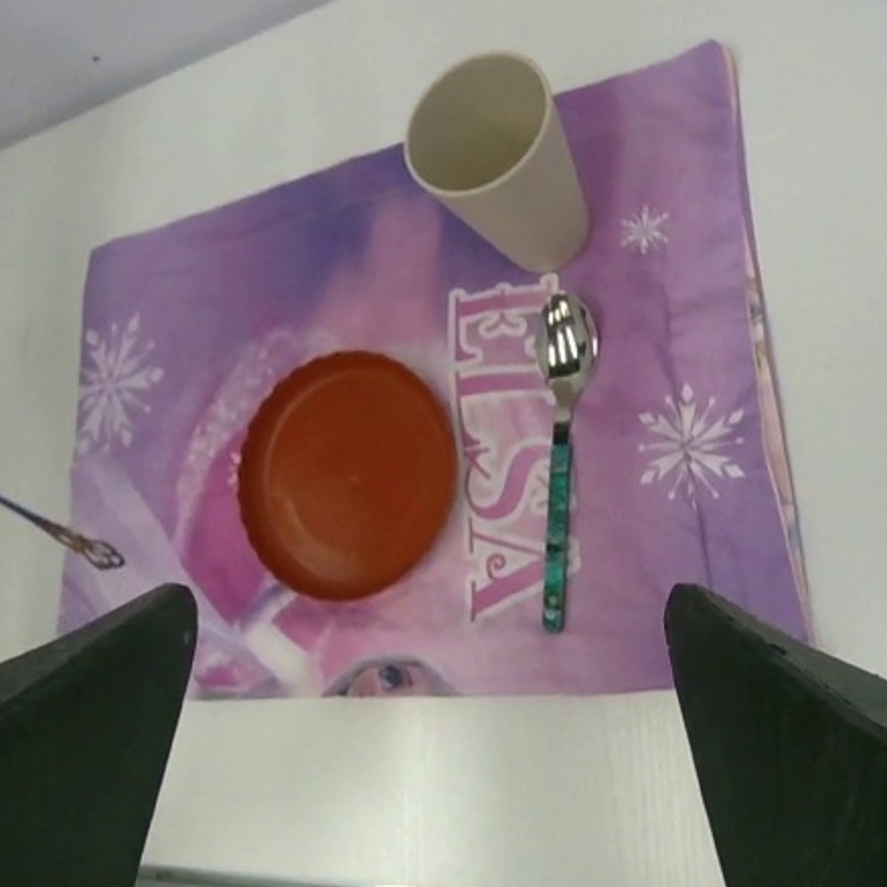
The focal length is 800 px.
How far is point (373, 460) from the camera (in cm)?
55.8
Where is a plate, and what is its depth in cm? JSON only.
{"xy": [347, 485], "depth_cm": 56.5}
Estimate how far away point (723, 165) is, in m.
0.498
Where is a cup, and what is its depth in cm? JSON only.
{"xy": [485, 146], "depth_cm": 49.2}
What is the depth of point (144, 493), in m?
0.652
